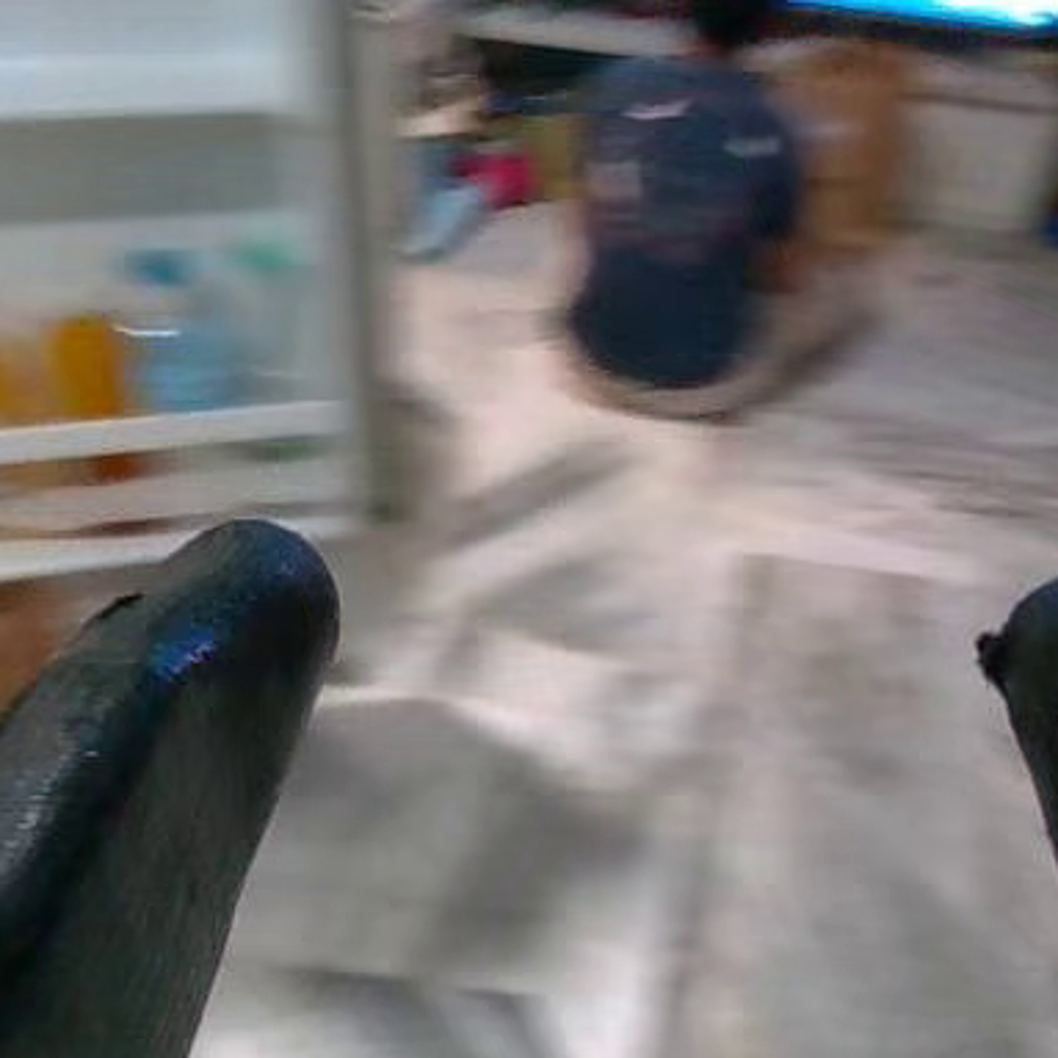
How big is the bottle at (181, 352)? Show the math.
Physical size: about 12.8 cm
Opposite edges: (152, 251), (198, 410)
Apparent size = sqrt((198 - 152)^2 + (410 - 251)^2) = 166 px
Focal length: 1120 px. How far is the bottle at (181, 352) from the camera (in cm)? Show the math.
Depth = focal length * physical size / apparent size = 1120 * 12.8 / 166 = 86.4 cm
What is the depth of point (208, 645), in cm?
7.8
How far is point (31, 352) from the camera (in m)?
0.873
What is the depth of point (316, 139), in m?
0.837
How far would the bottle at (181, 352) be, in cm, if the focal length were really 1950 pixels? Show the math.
Depth = focal length * physical size / apparent size = 1950 * 12.8 / 166 = 150.4 cm
